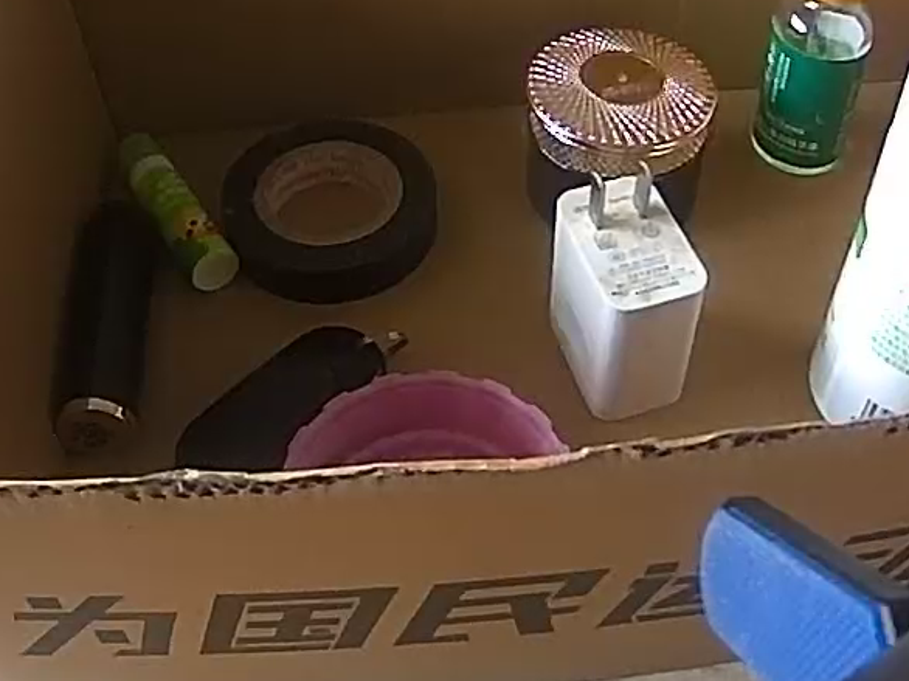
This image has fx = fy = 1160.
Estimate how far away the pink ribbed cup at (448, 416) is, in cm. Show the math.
Actual span ≈ 6.2 cm
Edge pixels: (304, 424), (542, 412)
Span in the image = √((542 - 304)² + (424 - 412)²) = 238 px
Distance = focal length · actual span / span in the image = 1160 · 6.2 / 238 = 30.2 cm
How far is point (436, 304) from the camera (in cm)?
35.3
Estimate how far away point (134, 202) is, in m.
0.376
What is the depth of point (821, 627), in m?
0.105
